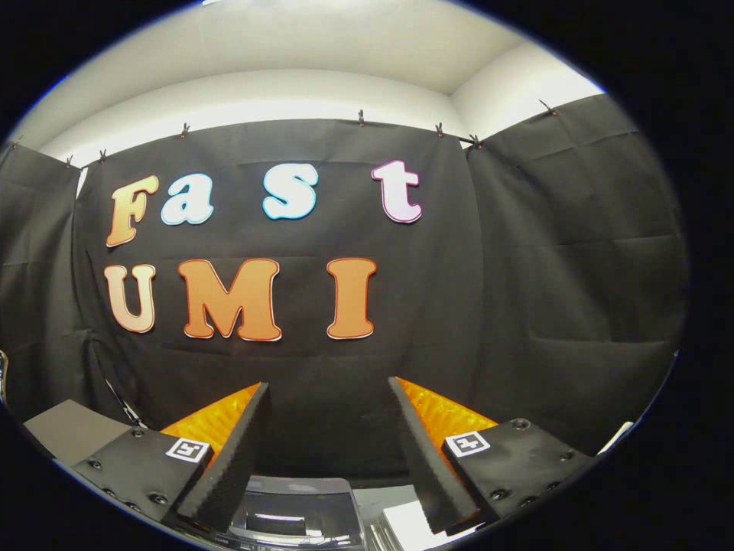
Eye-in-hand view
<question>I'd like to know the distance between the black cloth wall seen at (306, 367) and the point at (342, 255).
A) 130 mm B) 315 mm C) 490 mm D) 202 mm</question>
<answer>C</answer>
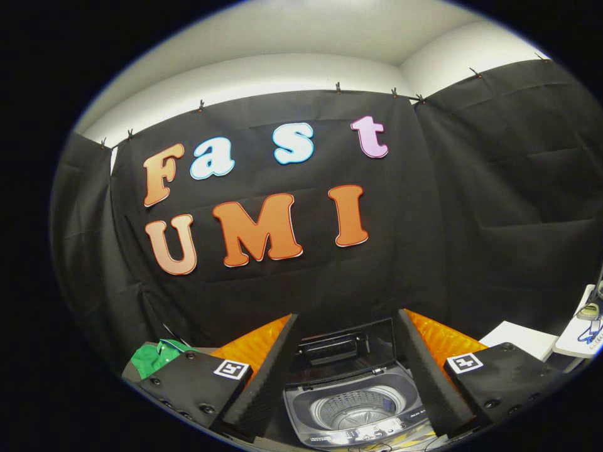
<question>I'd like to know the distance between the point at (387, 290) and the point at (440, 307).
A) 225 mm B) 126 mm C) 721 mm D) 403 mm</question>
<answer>D</answer>
